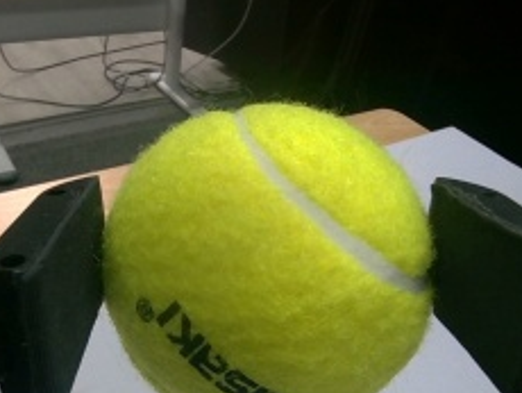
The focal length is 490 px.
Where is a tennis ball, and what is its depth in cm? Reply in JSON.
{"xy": [268, 255], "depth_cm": 8.4}
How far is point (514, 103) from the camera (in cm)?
118.9
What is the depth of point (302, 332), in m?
0.086
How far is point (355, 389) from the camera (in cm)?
9.5
